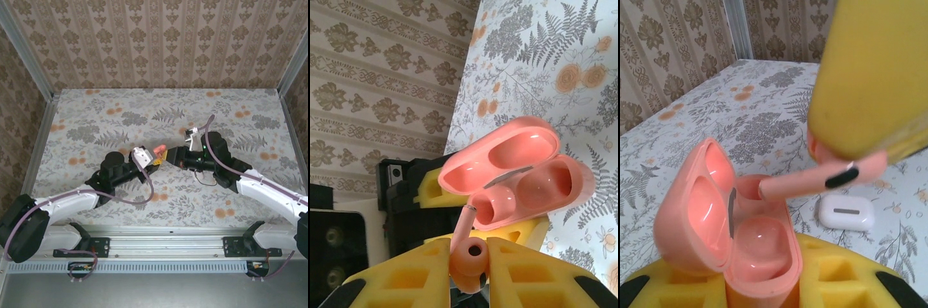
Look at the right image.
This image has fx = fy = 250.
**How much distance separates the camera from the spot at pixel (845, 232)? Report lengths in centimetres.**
Roughly 28 centimetres

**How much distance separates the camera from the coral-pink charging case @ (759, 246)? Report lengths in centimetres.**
Roughly 7 centimetres

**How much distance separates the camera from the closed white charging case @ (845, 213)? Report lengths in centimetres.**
Roughly 28 centimetres

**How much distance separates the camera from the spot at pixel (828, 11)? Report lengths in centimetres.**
Roughly 63 centimetres

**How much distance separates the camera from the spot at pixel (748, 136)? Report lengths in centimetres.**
Roughly 46 centimetres

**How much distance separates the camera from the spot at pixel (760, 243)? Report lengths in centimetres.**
Roughly 7 centimetres

